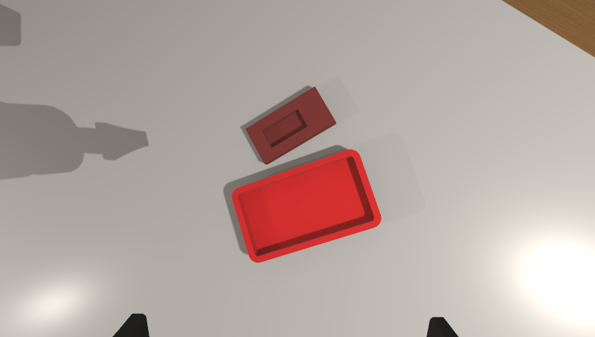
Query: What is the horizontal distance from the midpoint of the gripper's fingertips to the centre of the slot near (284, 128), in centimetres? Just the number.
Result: 14
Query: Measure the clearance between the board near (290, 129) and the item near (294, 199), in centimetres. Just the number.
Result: 2
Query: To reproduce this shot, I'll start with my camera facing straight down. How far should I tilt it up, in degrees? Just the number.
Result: 11
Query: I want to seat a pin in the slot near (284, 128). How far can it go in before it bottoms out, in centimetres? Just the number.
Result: 1
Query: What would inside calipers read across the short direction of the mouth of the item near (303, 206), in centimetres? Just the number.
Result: 8
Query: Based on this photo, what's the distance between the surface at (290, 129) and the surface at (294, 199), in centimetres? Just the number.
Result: 9
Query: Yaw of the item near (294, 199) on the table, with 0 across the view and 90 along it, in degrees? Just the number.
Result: 18
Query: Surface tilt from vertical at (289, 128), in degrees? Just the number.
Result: 90
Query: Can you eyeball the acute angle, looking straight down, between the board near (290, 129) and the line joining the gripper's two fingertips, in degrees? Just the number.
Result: 30
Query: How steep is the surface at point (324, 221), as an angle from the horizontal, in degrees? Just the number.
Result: 0
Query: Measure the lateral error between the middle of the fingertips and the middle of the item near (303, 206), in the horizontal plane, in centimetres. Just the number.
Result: 5
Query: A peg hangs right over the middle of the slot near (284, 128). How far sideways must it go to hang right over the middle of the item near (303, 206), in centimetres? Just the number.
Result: 10
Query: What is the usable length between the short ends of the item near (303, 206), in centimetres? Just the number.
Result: 15
